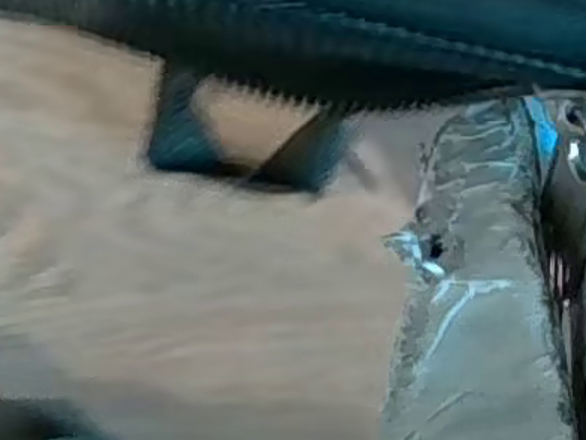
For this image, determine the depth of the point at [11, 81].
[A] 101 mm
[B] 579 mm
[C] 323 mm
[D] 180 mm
C
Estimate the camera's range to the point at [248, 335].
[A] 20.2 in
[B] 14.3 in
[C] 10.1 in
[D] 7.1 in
B
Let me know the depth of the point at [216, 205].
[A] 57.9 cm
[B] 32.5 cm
B
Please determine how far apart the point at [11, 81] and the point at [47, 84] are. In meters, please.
0.013 m
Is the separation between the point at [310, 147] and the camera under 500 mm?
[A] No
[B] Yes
B
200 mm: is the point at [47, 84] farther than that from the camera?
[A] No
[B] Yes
B
